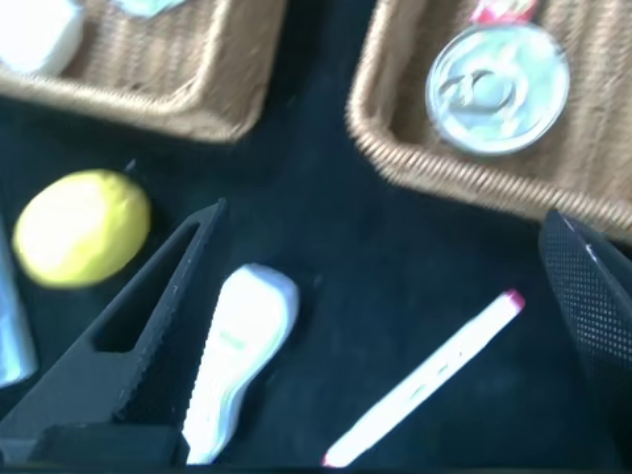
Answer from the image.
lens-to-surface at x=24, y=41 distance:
297 millimeters
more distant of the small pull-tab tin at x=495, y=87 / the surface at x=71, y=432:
the small pull-tab tin at x=495, y=87
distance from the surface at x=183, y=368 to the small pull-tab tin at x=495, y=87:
192 millimeters
